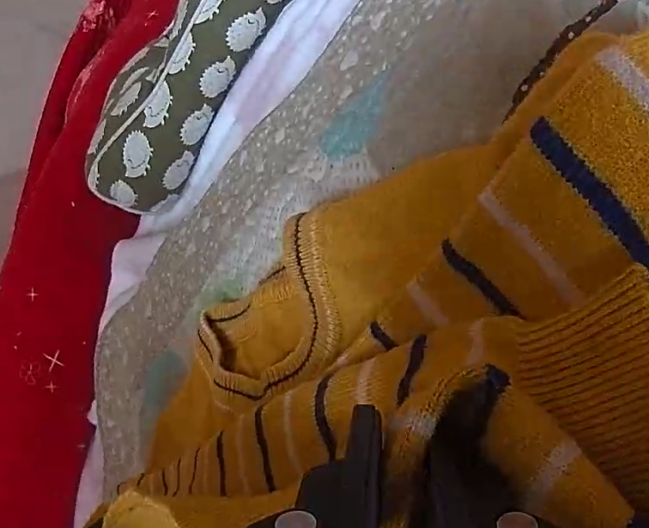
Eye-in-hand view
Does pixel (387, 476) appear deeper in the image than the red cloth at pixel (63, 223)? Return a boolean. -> False
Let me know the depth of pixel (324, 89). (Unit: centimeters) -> ~28.6 centimeters.
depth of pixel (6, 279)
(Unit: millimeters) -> ~622 millimeters.
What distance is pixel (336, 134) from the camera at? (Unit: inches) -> ~9.6 inches.
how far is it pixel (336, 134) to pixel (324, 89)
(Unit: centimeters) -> ~5.7 centimeters.
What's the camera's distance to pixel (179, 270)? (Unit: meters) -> ~0.401 meters.
